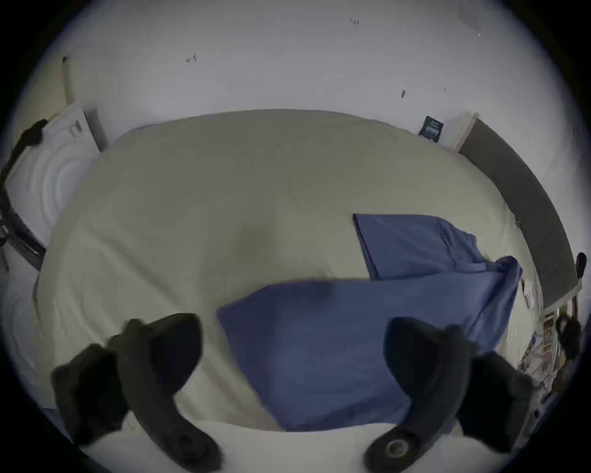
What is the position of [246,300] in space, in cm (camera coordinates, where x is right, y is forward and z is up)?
(-5.9, 19.4, -7.5)

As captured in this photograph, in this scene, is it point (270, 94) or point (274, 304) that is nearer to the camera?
point (274, 304)

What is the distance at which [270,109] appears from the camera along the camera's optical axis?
22.86 inches

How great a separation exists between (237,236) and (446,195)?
0.570 m

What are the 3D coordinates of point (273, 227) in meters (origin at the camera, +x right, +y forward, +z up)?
(-0.034, 0.259, 0.015)

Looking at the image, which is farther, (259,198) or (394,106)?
(394,106)

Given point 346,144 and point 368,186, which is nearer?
point 368,186

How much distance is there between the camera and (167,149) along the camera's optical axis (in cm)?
36.9

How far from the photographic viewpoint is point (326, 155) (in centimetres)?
38.9

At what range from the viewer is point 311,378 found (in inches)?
5.99

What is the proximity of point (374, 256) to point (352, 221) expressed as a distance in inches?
2.84

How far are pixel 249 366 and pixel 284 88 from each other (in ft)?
2.913

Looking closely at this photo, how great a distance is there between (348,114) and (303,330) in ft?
2.743

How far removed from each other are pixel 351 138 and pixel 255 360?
59.0 centimetres

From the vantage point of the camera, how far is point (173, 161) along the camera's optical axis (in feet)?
1.097

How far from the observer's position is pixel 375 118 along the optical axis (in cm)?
70.5

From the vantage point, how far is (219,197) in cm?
28.0

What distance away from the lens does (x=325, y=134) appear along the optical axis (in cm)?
46.4

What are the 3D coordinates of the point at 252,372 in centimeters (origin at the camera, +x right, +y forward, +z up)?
(-4.7, 15.0, -14.8)

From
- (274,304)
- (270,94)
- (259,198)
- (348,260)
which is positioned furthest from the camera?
(270,94)

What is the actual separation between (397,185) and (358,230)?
7.94 inches

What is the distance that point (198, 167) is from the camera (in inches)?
12.82

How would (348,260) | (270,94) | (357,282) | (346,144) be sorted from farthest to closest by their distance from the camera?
(270,94)
(346,144)
(348,260)
(357,282)
